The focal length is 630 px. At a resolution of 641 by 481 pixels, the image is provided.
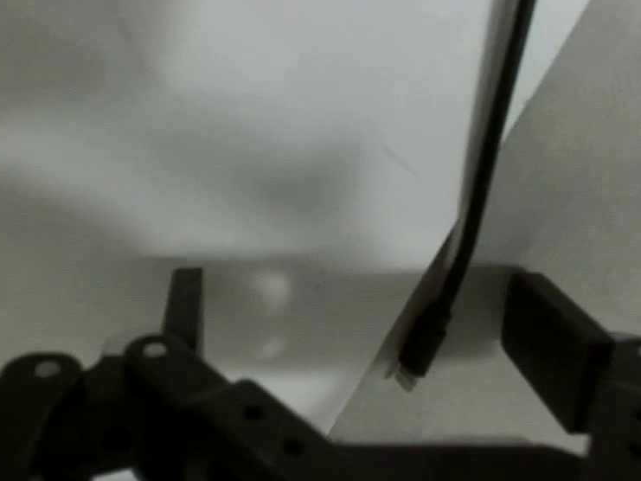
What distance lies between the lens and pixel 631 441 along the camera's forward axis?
0.094 metres

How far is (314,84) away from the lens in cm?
14.3

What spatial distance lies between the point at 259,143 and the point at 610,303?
0.326 ft

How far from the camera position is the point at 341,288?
16.7 cm

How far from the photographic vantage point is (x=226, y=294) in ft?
0.547

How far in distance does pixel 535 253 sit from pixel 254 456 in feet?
0.351

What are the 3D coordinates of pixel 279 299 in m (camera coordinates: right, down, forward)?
(-0.011, 0.016, 0.168)

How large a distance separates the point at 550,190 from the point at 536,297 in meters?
0.026

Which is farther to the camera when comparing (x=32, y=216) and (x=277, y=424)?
(x=32, y=216)

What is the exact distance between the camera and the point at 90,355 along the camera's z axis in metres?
0.174

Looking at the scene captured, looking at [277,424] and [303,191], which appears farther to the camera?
[303,191]

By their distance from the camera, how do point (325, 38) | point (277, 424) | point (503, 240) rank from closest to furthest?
point (277, 424) < point (325, 38) < point (503, 240)

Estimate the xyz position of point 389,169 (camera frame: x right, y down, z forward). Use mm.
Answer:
(16, -17, 153)

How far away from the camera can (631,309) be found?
17.5 centimetres

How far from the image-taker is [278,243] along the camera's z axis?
160mm

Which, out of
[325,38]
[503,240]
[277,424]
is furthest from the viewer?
[503,240]

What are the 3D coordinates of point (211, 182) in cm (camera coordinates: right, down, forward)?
(-2.7, -1.4, 15.2)

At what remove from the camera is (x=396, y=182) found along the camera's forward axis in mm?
154

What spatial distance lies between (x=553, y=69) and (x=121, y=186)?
0.103 m

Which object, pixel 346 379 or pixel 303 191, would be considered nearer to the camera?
pixel 303 191

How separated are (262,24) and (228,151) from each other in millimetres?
30

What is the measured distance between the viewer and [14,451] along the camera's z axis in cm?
8.7

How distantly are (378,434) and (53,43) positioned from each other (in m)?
0.139
